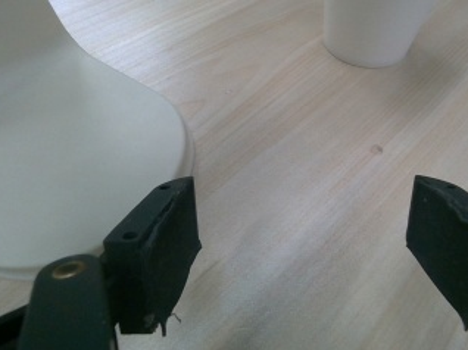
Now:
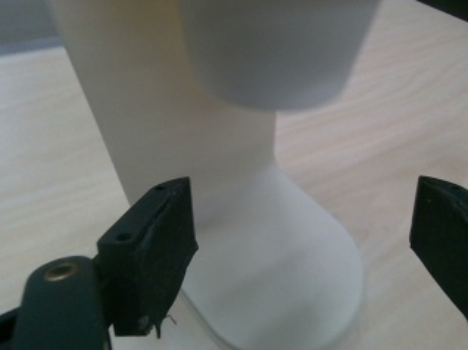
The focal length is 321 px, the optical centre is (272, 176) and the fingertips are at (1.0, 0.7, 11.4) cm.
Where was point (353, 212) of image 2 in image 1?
[189, 83]
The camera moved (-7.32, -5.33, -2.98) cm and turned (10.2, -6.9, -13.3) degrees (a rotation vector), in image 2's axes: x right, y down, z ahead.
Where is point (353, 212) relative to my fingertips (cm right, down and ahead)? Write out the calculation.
In image 1: (189, 83)
Lens distortion: small
Corrected for the turn = (189, 83) rotated by (-10.2, 6.9, 13.3) degrees = (247, 132)
Parallax in x = 247 - 353 = -106 px
Pixels from centre = 247 - 272 = -25 px
Depth = (focal length * move right - pixels from centre * move ahead) / parallax = (321 * (-7.32) - (-25) * (-2.98)) / (-106) = (-2349.72 - 74.5) / (-106) = -2424.22 / (-106) = 22.9 cm
Right of the camera = (x - centre x) * depth / focal length = (353 - 272) * 22.9 / 321 = 5.8 cm
Down from the camera = (y - centre y) * depth / focal length = (212 - 176) * 22.9 / 321 = 2.6 cm
From the fingertips = (right, down, depth) - fingertips = (5.8, 2.6, 22.9) - (1.0, 0.7, 11.4) = (4.8, 1.9, 11.5) cm
Between the fingers? no
